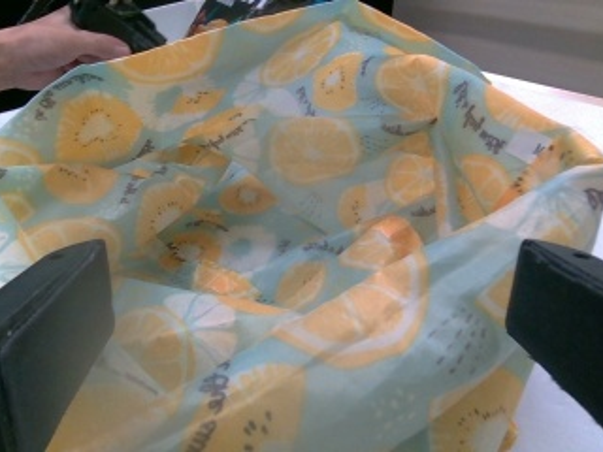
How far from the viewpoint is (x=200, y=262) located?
0.253 meters

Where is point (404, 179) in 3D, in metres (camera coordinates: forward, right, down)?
(0.231, 0.056, -0.025)

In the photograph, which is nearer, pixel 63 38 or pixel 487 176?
pixel 487 176

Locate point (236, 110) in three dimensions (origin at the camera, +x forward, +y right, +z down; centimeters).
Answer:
(24.3, -3.9, -6.9)

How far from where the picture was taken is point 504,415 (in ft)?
0.509

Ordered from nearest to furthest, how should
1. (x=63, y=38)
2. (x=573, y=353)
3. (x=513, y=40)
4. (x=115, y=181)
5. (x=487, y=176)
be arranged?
(x=573, y=353) < (x=487, y=176) < (x=115, y=181) < (x=63, y=38) < (x=513, y=40)

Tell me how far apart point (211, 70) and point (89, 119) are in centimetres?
7.4

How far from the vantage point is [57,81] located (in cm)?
20.5

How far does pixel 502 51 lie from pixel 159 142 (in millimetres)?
1497

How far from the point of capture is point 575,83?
1335 millimetres

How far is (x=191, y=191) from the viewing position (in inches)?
10.26

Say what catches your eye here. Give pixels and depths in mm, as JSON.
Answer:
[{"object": "cloth", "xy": [268, 189], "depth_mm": 258}]

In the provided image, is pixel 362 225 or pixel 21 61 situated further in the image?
pixel 21 61

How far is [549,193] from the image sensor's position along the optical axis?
12.8 cm

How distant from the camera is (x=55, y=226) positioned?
20.9 cm

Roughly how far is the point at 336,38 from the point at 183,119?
3.90 inches

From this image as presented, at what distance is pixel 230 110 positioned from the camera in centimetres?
24.3

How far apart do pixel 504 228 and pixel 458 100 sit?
0.073 metres
